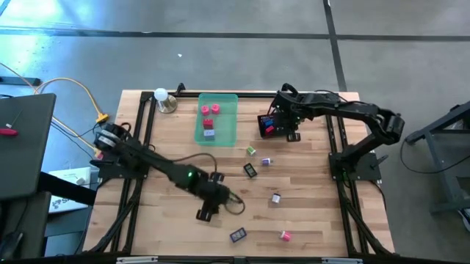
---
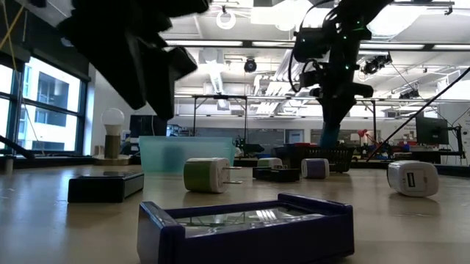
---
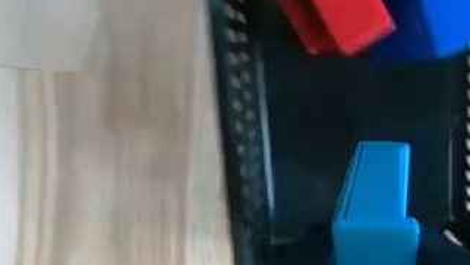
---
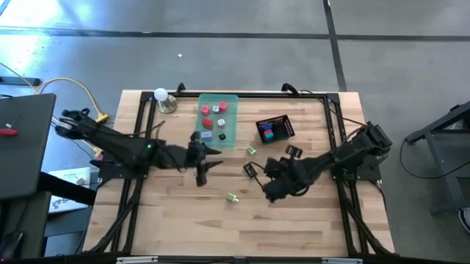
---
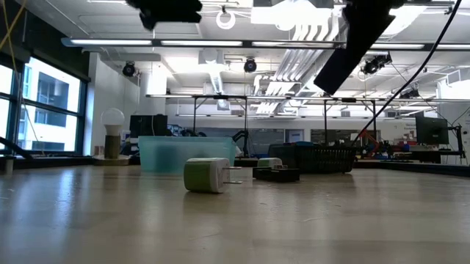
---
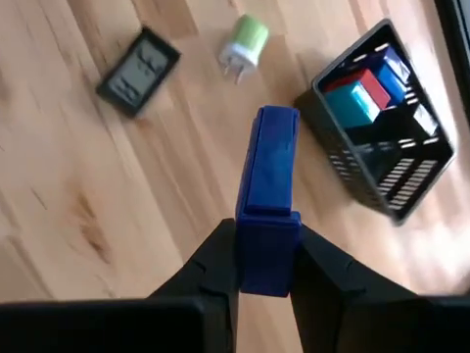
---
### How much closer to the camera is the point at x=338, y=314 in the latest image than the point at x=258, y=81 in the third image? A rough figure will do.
12 cm

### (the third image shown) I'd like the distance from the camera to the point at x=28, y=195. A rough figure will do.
19 cm

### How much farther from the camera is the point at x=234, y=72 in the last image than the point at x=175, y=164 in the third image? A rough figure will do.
9 cm

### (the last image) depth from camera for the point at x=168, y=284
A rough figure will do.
6 cm

